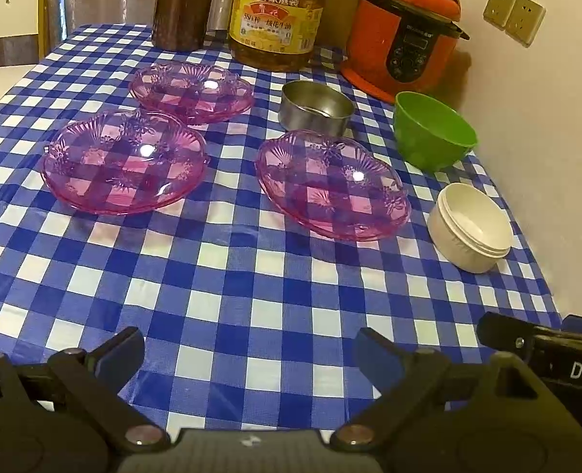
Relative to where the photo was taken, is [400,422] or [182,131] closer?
[400,422]

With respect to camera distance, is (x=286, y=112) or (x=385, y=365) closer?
(x=385, y=365)

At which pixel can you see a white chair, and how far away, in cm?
(11, 1), 88.3 cm

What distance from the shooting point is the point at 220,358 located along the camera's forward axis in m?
0.269

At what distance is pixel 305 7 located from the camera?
544 millimetres

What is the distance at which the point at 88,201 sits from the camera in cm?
32.3

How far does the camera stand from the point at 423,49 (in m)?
0.564

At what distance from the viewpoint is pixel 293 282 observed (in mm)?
337

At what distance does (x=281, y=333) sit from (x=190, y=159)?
0.745 ft

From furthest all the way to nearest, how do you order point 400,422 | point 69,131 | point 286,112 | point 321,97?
1. point 321,97
2. point 286,112
3. point 69,131
4. point 400,422

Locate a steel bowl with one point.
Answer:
(315, 105)

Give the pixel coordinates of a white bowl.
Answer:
(472, 226)

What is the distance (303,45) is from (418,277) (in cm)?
47.7

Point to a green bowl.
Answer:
(433,129)

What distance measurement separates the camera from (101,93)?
46.7 cm

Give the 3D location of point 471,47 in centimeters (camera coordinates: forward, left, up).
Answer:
(64.8, -41.1, 41.4)

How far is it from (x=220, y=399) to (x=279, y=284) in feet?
0.399

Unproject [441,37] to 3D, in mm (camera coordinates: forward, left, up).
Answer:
(549, -287, 361)

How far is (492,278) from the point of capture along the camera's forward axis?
0.417m

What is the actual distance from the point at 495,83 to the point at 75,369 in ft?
2.513

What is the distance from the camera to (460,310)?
0.366 m
